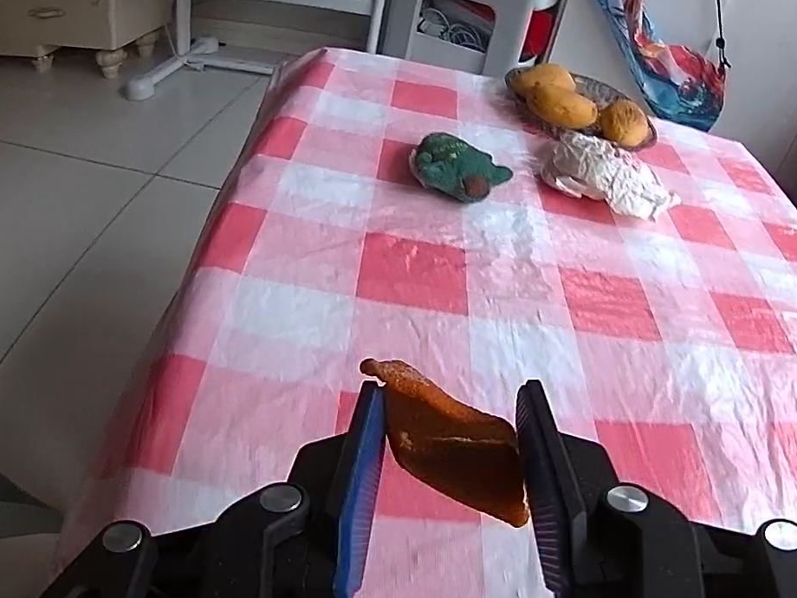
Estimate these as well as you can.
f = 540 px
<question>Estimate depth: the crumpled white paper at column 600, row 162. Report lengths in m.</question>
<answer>0.363</answer>
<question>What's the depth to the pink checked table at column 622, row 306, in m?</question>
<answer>0.294</answer>
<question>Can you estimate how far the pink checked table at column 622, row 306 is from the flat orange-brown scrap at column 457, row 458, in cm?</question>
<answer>20.7</answer>
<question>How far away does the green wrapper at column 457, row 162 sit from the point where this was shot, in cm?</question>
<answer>32.6</answer>
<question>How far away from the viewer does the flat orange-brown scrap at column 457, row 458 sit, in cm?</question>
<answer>11.3</answer>
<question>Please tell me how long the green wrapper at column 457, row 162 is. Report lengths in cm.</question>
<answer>5.7</answer>
